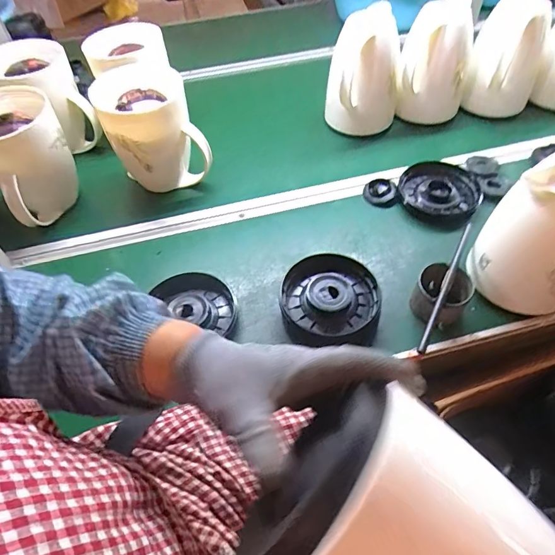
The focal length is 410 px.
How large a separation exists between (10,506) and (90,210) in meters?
0.648

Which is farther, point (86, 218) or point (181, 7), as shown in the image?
point (181, 7)

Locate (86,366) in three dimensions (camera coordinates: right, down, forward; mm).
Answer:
(-129, 60, 281)

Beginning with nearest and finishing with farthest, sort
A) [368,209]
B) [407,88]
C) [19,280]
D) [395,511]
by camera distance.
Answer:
1. [395,511]
2. [19,280]
3. [368,209]
4. [407,88]

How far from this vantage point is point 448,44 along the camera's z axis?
748 millimetres

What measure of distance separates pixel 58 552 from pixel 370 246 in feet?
1.864

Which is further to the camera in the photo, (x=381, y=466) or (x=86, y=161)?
(x=86, y=161)

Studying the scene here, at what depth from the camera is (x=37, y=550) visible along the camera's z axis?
19.0 cm

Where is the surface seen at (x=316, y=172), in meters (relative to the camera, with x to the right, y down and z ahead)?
(0.077, -0.204, 0.806)

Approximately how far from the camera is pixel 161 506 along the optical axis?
0.300 meters

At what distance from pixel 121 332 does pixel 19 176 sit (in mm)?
470

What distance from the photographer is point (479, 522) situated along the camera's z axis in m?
0.199

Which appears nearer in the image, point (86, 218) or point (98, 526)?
point (98, 526)

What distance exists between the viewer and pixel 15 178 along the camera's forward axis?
633 millimetres

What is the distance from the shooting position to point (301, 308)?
0.583 meters

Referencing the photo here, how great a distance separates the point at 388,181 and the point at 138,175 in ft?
1.445

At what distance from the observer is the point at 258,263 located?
2.195 feet

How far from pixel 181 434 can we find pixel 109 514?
198 millimetres

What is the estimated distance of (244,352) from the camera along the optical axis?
0.961ft

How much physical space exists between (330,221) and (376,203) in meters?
0.094

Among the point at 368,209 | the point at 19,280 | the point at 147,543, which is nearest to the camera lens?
the point at 147,543

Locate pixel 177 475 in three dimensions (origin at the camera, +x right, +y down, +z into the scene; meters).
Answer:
(-0.094, 0.186, 0.391)

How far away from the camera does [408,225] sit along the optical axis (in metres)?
0.701
